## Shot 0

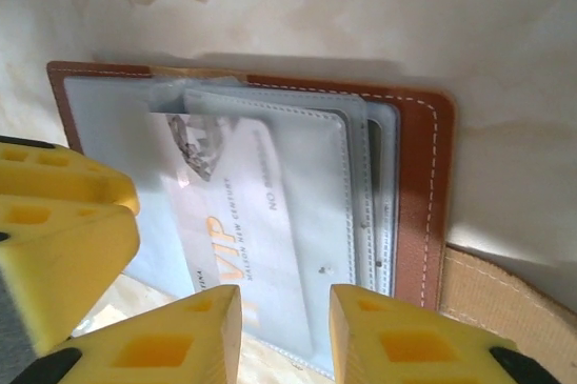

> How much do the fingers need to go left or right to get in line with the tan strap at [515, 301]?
56mm right
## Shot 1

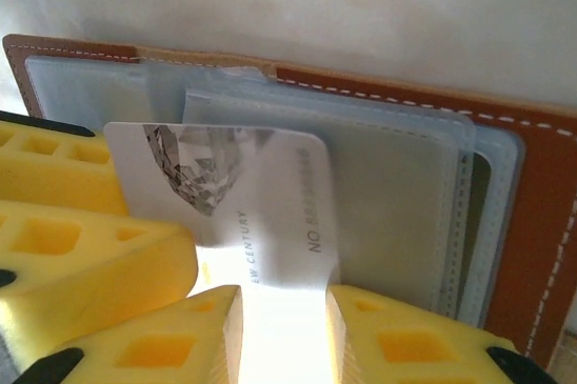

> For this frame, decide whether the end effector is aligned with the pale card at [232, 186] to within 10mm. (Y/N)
N
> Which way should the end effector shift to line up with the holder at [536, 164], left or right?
right
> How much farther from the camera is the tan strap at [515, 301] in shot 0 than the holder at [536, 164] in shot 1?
39mm
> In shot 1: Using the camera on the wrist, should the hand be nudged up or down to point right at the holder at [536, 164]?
up
